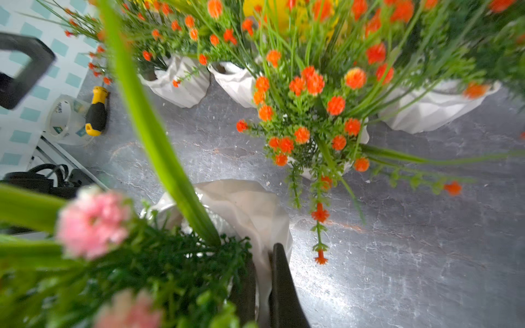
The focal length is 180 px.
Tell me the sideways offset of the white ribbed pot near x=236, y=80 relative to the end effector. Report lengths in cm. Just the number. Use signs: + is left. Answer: 3.0
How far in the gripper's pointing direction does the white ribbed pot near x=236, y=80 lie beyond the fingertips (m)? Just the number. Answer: 0.185
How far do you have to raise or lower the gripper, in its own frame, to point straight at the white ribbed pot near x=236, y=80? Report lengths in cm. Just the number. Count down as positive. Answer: -6.7
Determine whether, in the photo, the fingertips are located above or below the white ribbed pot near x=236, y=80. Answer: below
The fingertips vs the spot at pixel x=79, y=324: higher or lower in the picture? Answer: higher
